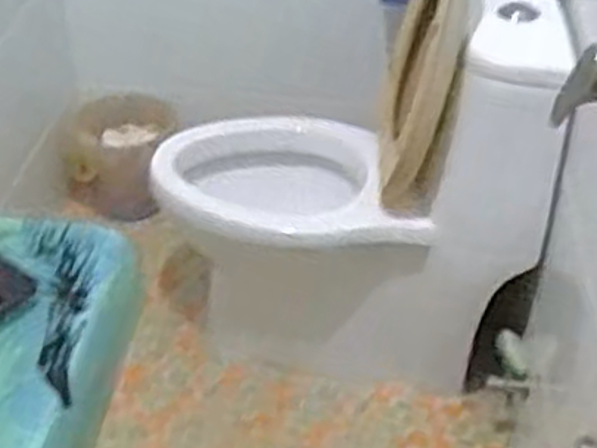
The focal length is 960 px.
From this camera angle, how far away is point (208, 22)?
2.401 meters

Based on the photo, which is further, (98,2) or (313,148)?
(98,2)

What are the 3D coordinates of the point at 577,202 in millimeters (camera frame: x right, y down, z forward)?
(456, -35, 1578)

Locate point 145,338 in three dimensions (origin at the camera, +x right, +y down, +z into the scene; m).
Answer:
(-0.314, 0.234, 1.982)

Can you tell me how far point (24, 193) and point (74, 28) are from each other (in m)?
0.435

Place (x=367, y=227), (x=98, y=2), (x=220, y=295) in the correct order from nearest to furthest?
(x=367, y=227), (x=220, y=295), (x=98, y=2)

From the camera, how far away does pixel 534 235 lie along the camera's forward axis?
5.439ft

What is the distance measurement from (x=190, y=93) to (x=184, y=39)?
0.141 m

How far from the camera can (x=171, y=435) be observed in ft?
5.997

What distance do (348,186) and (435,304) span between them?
28.3cm

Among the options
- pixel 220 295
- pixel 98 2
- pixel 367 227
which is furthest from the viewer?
pixel 98 2

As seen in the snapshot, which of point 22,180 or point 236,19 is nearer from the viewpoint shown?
point 22,180

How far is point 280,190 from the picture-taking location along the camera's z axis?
6.104 feet

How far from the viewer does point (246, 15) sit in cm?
239.2

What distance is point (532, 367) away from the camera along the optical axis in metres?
1.713

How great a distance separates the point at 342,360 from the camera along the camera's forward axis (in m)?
2.005

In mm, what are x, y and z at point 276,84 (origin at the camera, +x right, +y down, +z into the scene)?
(-56, -355, 2443)

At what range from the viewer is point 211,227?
6.333ft

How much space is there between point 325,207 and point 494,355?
0.424m

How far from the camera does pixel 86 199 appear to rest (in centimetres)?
221.2

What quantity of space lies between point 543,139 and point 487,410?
1.921ft

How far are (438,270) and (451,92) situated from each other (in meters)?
0.406
